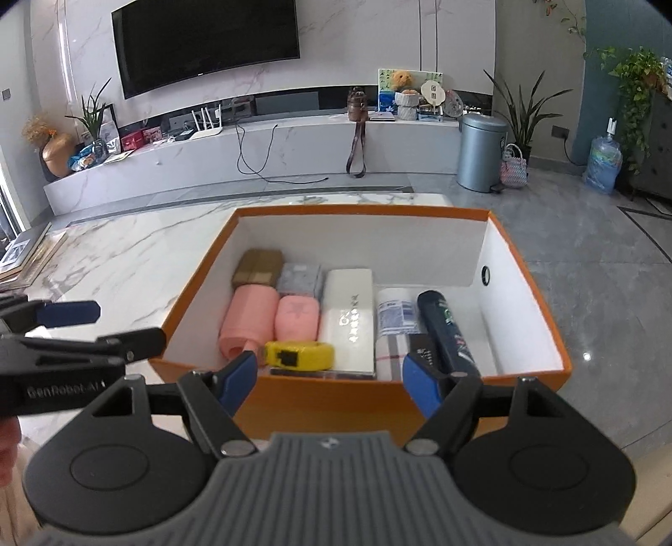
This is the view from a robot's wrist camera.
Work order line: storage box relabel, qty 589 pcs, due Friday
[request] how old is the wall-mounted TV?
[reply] Can't tell the TV's age from a photo.
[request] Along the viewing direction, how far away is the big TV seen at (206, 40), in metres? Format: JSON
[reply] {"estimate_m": 1.31}
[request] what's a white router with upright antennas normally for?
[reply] It shares an internet connection over Wi-Fi.
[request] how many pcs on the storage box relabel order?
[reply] The order is for 589 pcs.
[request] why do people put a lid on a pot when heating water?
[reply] It keeps the heat in so the water boils faster.
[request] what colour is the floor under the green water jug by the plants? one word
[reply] Blue (jug).
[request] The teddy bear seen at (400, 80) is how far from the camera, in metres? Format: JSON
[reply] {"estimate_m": 1.48}
